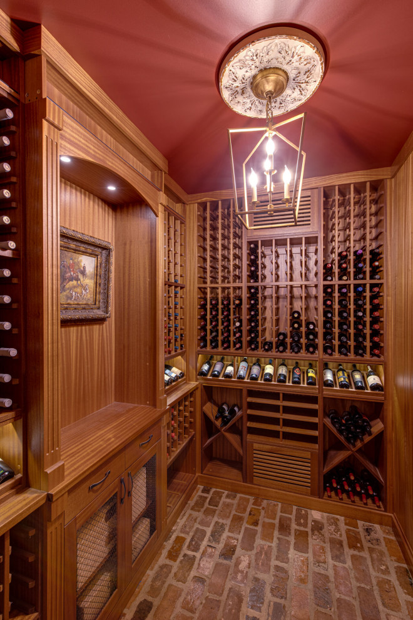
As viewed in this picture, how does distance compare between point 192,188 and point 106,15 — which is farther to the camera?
point 192,188

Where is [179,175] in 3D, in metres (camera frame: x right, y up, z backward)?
(-0.24, 1.16, -2.49)

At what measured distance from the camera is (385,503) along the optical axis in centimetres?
243

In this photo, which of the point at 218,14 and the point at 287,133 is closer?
the point at 218,14

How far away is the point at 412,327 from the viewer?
2.03 m

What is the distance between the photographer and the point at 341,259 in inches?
103

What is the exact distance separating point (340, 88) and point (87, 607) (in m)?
2.88

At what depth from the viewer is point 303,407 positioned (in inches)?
102

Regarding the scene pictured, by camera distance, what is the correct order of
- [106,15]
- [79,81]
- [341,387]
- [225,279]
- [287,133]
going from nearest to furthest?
[106,15] → [79,81] → [287,133] → [341,387] → [225,279]

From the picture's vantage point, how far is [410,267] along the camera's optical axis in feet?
6.77

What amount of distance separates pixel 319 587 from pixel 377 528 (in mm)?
881

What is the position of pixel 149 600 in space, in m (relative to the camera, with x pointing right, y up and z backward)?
(-0.34, -1.72, -1.70)

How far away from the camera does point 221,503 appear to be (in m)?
2.61

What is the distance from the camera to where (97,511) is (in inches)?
58.3

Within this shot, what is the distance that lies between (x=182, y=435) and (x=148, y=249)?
1666 millimetres

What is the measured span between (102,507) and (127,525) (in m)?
0.30

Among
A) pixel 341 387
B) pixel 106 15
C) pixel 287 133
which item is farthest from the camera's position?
pixel 341 387

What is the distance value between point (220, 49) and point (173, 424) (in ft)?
8.05

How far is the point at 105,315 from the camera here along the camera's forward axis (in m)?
2.07

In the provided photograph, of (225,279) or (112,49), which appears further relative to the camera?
(225,279)

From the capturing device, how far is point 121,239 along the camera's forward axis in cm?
224

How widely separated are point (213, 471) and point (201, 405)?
0.69 meters

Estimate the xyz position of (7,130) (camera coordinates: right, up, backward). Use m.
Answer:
(-0.82, 0.74, -1.19)
